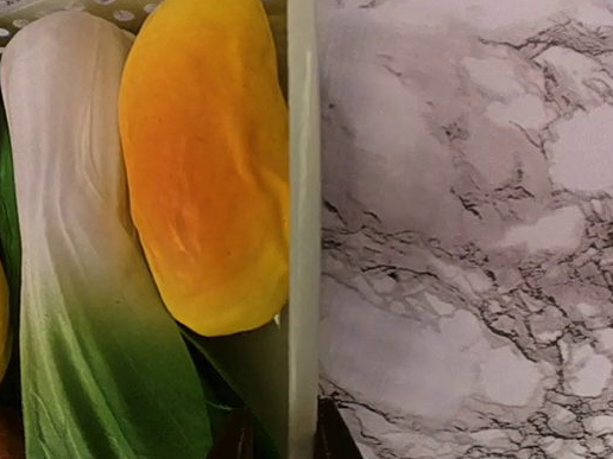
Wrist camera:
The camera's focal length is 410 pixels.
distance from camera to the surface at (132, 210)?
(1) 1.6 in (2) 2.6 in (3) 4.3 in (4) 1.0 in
3
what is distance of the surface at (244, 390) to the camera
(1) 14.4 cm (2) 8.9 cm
1
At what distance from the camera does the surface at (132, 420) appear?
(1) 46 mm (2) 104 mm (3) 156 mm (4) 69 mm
2
